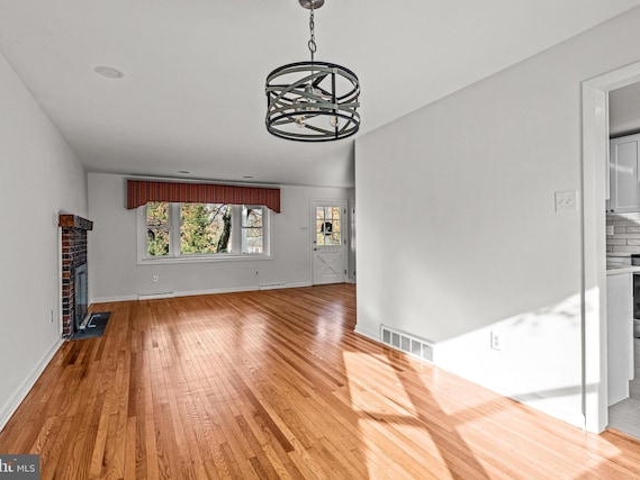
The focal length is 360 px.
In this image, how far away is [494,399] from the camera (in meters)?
2.58

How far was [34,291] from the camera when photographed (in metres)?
3.01

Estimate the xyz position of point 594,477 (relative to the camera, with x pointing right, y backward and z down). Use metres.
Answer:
(1.32, -1.73, 1.14)

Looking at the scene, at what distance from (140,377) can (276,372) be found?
113 cm

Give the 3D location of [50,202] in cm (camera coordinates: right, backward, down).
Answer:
(-268, -359, -37)

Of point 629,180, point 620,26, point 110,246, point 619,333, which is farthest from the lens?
point 110,246

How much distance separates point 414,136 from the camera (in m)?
3.51

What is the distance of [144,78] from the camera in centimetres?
276

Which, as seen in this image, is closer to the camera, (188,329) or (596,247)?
(596,247)

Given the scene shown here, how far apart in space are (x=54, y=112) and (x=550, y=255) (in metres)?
4.44

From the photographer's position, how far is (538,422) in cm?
226

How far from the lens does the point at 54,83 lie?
2848 millimetres

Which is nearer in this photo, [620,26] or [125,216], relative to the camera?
[620,26]

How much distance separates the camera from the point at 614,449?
195 cm

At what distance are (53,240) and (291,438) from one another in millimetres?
3278

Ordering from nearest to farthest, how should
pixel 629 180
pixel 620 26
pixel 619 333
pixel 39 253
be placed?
pixel 620 26 → pixel 619 333 → pixel 39 253 → pixel 629 180

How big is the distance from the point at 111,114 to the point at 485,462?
13.4 ft

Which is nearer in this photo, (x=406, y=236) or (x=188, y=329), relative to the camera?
(x=406, y=236)

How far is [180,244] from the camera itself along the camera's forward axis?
722 cm

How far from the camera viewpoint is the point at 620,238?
4498mm

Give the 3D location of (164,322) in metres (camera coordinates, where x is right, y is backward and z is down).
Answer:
(-2.16, -5.01, 1.14)

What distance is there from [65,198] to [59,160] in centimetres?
53

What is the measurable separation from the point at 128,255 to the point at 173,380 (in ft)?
14.9
